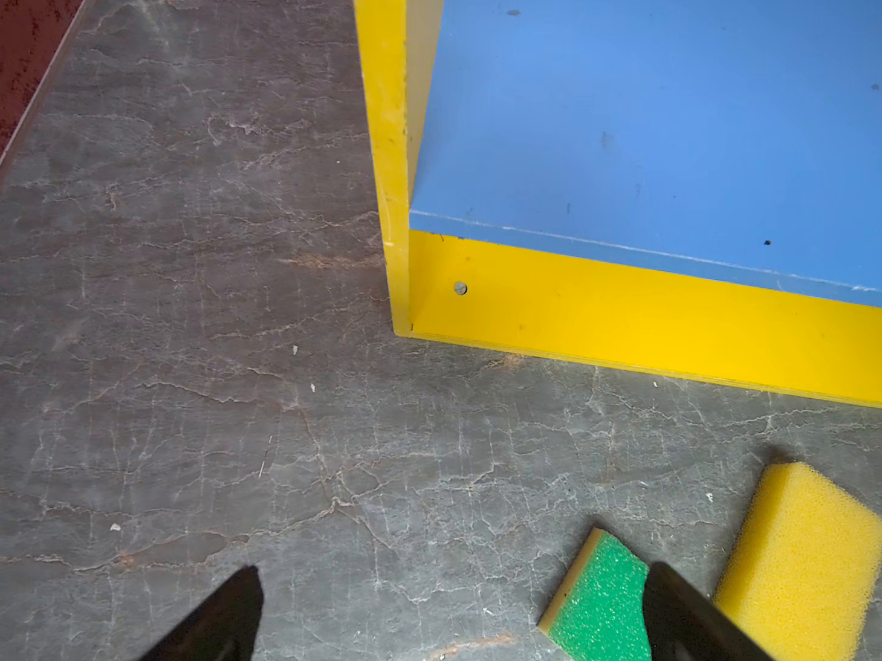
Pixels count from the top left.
Measured sideways from the fingers, the position of the yellow sponge is 8.5 inches right.
